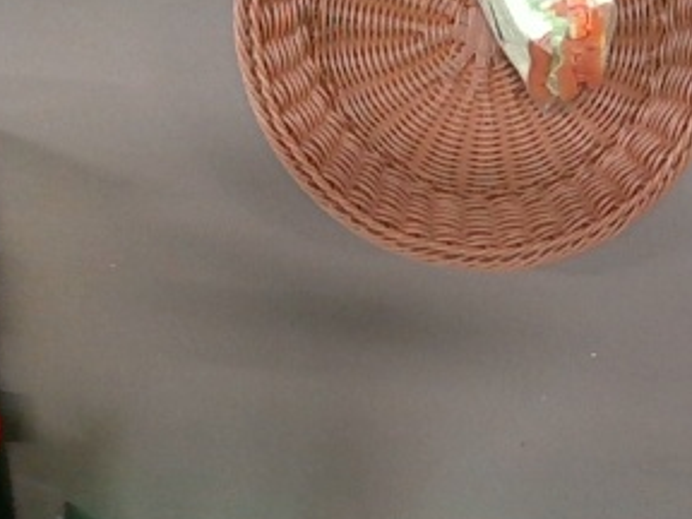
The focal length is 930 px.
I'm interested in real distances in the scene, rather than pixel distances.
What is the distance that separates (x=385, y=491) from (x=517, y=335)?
0.548 feet

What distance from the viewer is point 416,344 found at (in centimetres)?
67.5

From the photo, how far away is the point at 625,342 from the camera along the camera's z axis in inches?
25.43

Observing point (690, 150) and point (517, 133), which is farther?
point (517, 133)

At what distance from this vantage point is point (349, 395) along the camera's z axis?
2.287ft

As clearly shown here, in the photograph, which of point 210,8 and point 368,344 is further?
point 368,344

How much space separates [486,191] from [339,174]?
0.097m

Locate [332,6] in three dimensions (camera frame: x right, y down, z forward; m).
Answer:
(-0.007, -0.159, 0.596)

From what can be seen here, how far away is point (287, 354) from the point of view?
0.694 metres

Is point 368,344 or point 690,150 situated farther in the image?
point 368,344

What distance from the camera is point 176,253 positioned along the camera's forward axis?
2.240 ft

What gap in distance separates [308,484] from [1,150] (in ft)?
1.073

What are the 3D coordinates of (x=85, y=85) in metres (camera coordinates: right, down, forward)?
(-0.171, -0.116, 0.654)

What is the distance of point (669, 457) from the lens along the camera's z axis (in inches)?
26.33

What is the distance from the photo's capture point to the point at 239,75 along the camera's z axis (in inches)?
24.94

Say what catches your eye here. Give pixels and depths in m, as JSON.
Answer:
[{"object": "round reddish-brown basket", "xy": [371, 109], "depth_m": 0.610}]

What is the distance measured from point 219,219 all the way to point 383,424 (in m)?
0.192

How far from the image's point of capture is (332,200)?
1.931ft
